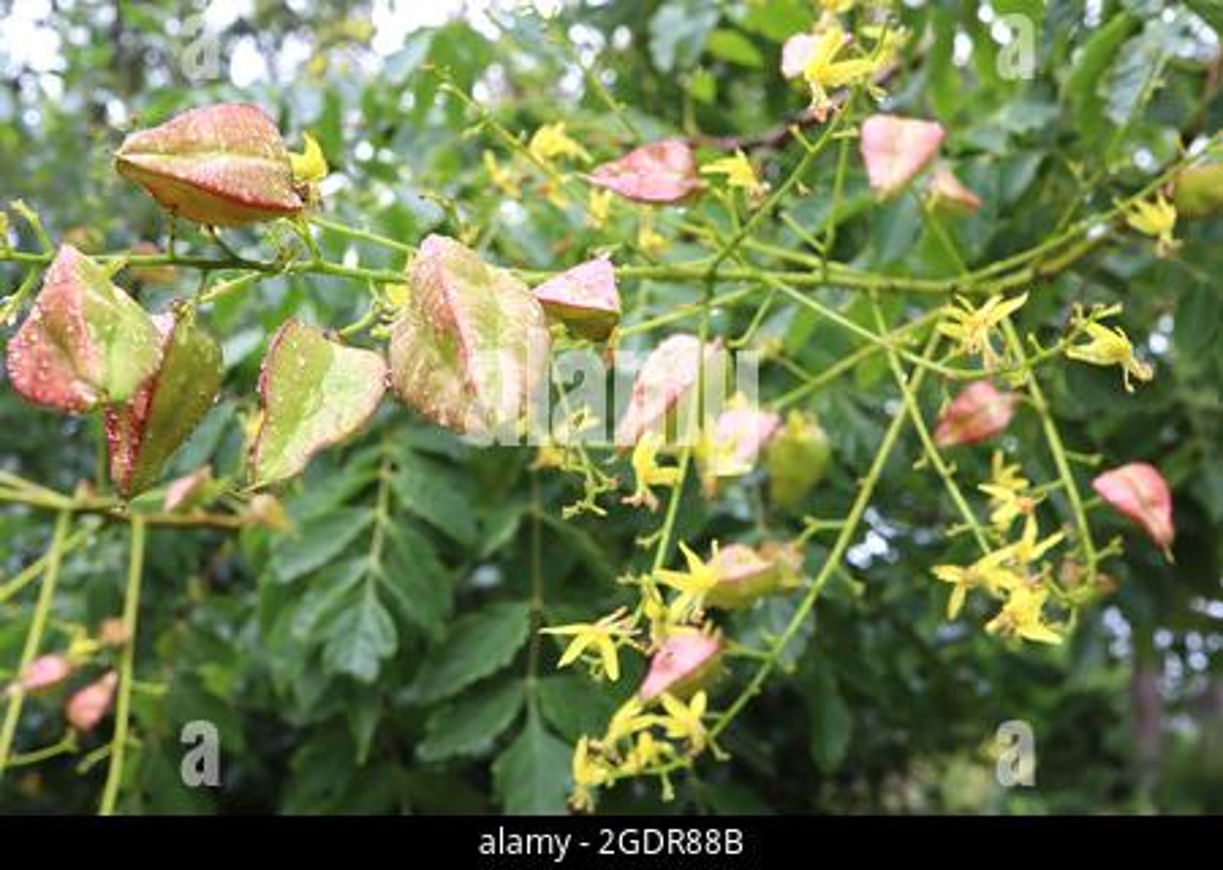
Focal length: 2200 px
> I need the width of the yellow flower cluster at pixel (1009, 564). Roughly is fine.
3 centimetres
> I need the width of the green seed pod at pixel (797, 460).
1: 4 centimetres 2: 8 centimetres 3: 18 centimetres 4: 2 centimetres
4
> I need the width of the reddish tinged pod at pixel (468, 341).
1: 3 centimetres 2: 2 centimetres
1
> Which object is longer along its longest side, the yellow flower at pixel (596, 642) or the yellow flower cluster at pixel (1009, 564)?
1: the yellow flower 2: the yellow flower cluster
2
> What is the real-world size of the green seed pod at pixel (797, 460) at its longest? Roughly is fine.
3 centimetres
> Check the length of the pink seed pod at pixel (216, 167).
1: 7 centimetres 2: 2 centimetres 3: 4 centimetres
3
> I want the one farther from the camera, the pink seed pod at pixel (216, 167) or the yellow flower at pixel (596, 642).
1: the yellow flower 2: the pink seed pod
1
